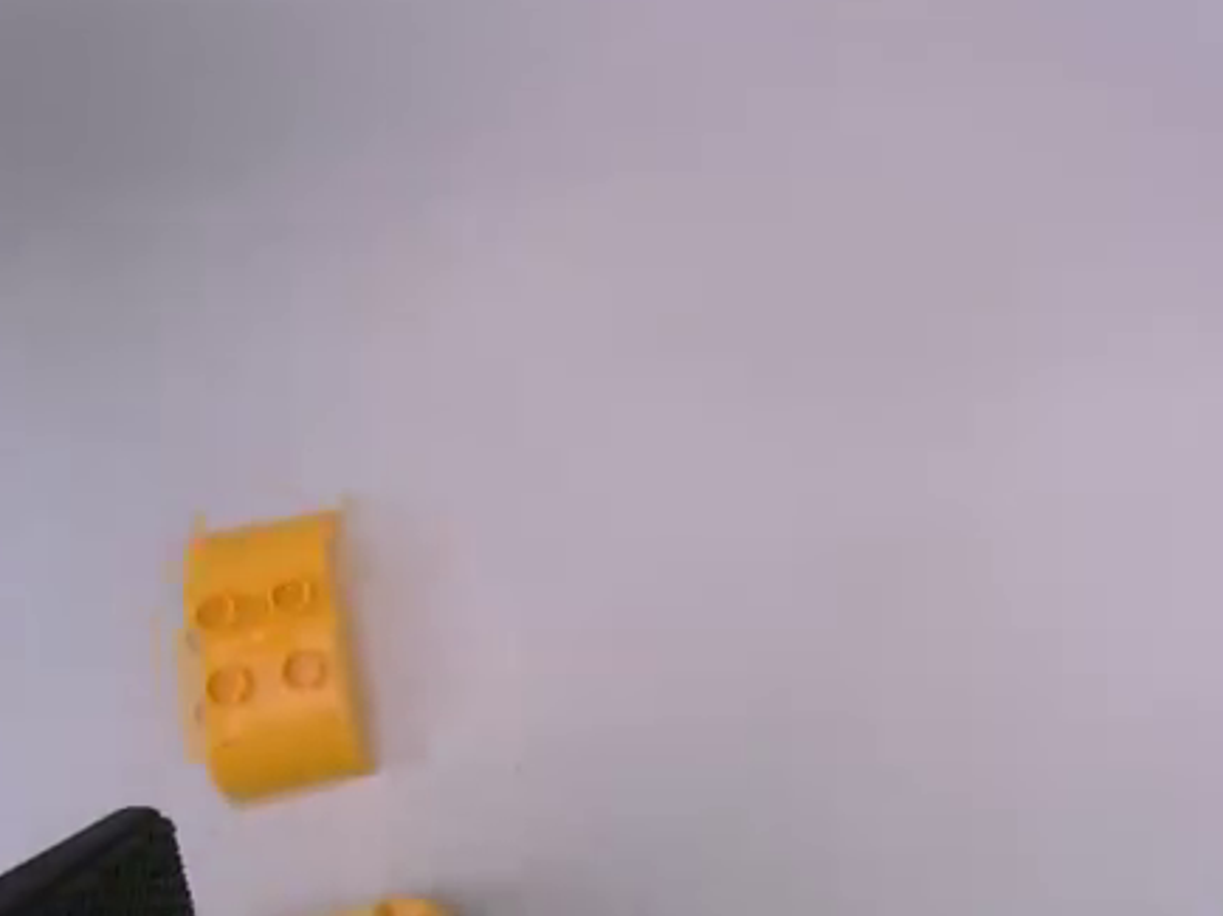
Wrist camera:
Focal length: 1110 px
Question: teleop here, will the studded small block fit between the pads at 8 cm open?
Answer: yep

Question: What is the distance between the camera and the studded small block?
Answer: about 24.0 cm

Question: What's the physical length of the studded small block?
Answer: about 6.1 cm

